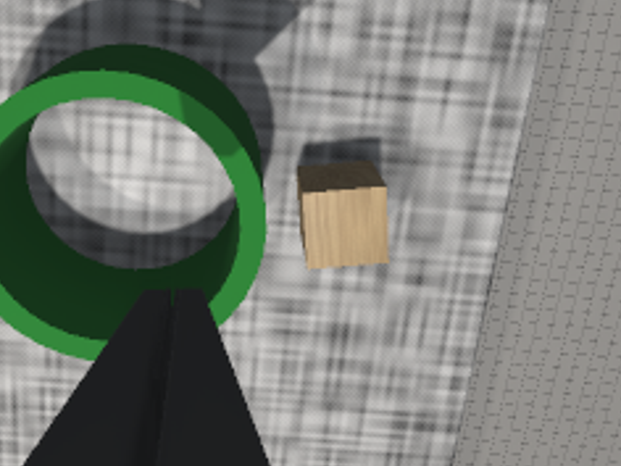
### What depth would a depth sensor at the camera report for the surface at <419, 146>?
24.5 cm.

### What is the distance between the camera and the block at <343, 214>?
22.4 cm.

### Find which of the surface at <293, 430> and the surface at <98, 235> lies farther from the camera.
The surface at <293, 430>.

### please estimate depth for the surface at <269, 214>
25.1 cm.

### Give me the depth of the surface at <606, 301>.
125.3 cm.

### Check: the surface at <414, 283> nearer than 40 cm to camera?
Yes.

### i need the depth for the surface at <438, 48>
23.2 cm.

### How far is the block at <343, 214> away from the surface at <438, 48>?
6.5 cm.

